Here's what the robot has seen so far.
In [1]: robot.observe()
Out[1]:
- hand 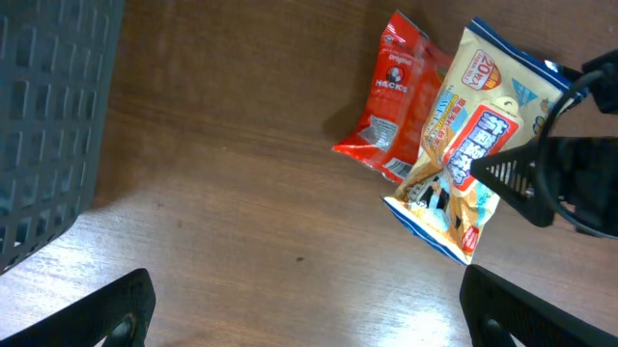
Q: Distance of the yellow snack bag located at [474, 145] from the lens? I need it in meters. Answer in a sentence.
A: The z-distance from the camera to the yellow snack bag located at [474, 145] is 0.315 metres.
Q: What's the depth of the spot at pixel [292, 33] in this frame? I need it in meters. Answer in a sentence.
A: Measured from the camera, the spot at pixel [292, 33] is 0.353 metres away.
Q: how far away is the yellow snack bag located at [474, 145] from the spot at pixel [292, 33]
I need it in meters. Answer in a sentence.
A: The spot at pixel [292, 33] and the yellow snack bag located at [474, 145] are 0.230 metres apart.
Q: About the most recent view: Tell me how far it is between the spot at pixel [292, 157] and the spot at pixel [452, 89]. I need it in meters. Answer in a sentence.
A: The actual distance between the spot at pixel [292, 157] and the spot at pixel [452, 89] is close to 0.185 metres.
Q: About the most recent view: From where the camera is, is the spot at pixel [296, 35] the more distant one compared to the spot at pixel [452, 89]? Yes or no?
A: yes
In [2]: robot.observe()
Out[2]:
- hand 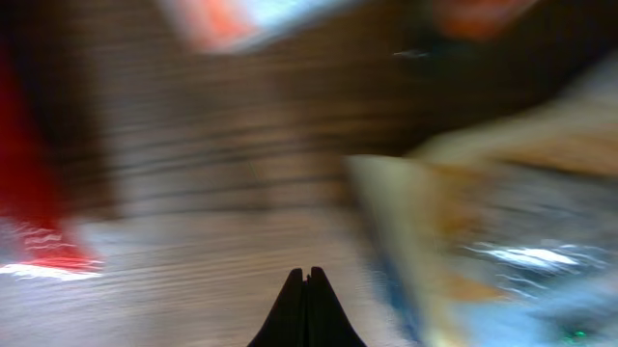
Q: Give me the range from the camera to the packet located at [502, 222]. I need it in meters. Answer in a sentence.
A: Judging by eye, the packet located at [502, 222] is 0.123 metres from the camera.
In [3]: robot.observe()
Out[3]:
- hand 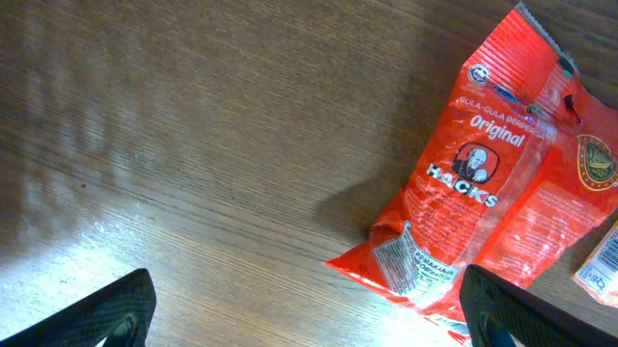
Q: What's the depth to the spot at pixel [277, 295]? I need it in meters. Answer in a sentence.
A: The distance from the camera to the spot at pixel [277, 295] is 0.226 metres.
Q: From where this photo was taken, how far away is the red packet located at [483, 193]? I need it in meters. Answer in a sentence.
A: The camera sees the red packet located at [483, 193] at a depth of 0.139 metres.
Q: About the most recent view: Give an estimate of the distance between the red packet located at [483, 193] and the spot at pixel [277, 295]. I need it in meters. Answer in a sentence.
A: A straight line from the red packet located at [483, 193] to the spot at pixel [277, 295] would be 0.155 metres long.
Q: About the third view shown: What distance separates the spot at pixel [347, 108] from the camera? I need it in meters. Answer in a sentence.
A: The camera's distance to the spot at pixel [347, 108] comes out to 0.178 metres.
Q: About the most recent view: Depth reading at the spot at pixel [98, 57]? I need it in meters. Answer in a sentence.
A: The spot at pixel [98, 57] sits 0.187 metres from the camera.
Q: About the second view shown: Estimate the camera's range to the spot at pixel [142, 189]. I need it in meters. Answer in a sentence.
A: The estimated depth of the spot at pixel [142, 189] from the camera is 0.104 metres.
